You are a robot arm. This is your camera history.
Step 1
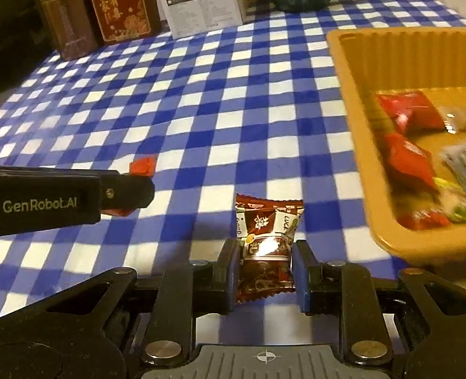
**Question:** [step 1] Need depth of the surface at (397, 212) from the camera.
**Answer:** 22.5 centimetres

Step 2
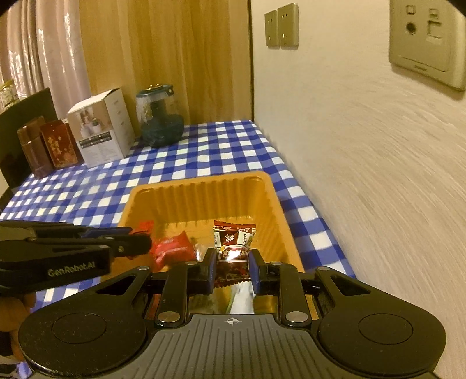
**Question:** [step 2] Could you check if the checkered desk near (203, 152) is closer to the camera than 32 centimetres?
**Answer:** no

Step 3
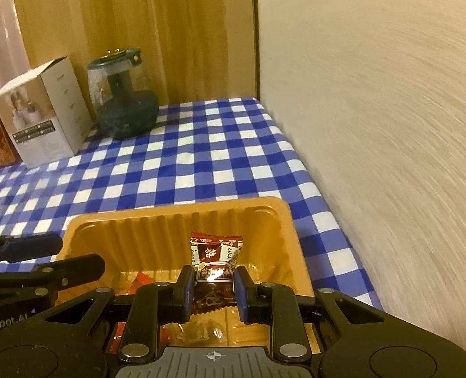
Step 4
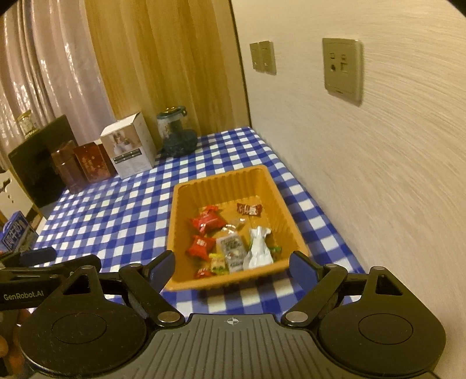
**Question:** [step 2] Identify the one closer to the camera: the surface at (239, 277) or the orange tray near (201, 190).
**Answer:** the surface at (239, 277)

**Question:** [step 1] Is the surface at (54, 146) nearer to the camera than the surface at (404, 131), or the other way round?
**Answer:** the surface at (404, 131)

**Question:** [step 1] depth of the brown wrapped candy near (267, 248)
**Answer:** 14.3 centimetres

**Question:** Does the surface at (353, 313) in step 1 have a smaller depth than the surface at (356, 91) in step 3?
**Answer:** yes

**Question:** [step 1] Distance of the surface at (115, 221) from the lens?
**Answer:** 29.1 centimetres

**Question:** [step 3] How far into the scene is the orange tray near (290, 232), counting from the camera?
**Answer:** 21.4 centimetres

